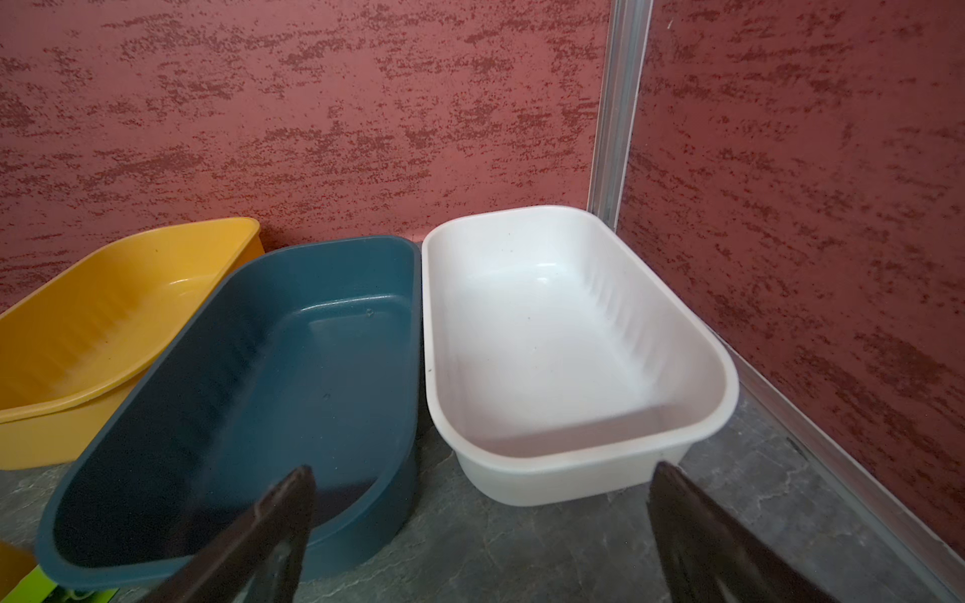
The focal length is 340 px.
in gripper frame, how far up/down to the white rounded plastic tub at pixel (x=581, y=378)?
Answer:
It's 80mm down in the gripper's frame.
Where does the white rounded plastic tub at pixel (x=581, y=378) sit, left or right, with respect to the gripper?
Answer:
Right, I think.
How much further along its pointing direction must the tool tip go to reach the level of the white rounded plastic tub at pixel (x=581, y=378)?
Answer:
I'd say 138mm.
